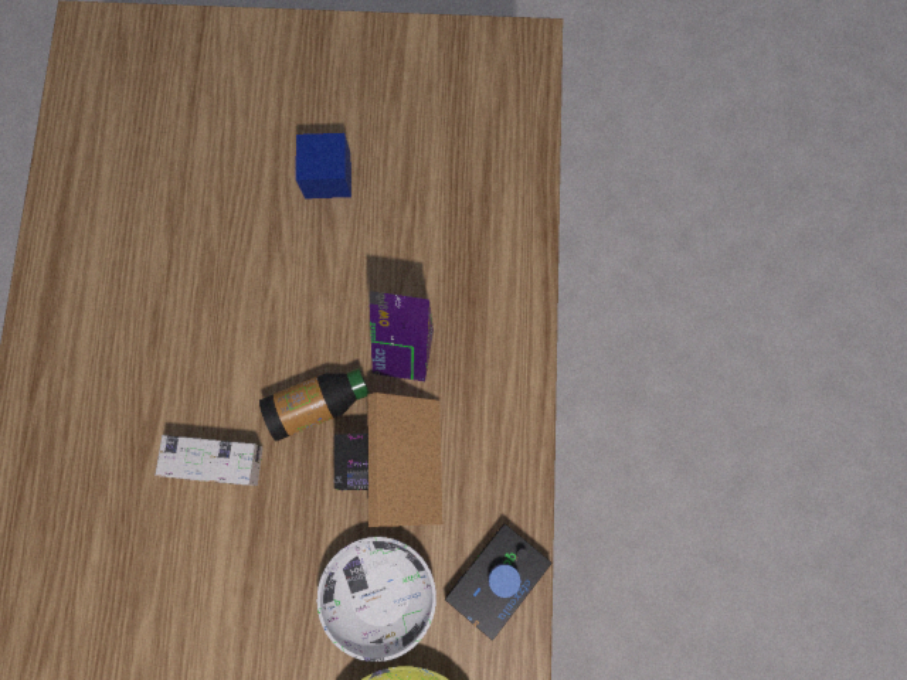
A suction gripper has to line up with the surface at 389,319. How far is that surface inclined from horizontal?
approximately 65 degrees
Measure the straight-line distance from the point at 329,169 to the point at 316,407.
approximately 0.247 meters
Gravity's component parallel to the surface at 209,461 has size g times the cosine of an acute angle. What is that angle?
approximately 90 degrees
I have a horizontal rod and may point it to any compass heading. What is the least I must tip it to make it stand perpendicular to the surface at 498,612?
approximately 90 degrees
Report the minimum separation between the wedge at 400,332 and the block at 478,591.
approximately 0.164 meters
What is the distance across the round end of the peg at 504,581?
approximately 0.029 meters
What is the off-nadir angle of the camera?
approximately 12 degrees
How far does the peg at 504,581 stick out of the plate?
approximately 0.019 meters
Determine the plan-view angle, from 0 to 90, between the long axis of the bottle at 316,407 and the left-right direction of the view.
approximately 22 degrees
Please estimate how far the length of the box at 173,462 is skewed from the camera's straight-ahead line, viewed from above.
approximately 83 degrees
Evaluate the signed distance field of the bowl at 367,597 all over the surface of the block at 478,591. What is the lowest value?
approximately 0.009 meters
